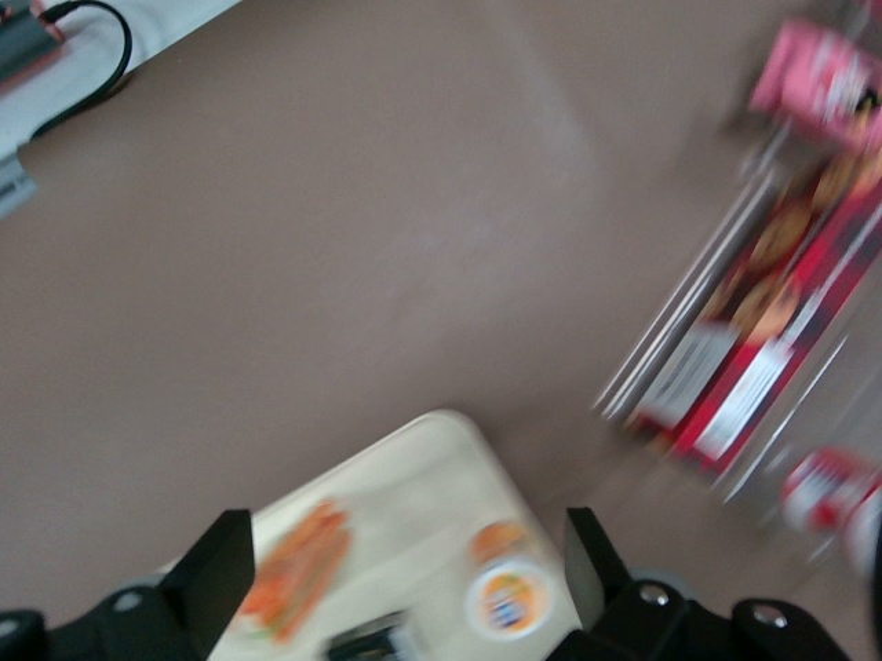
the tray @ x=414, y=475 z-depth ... 0.451 m
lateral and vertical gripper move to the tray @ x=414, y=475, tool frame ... left 0.020 m, then down 0.107 m
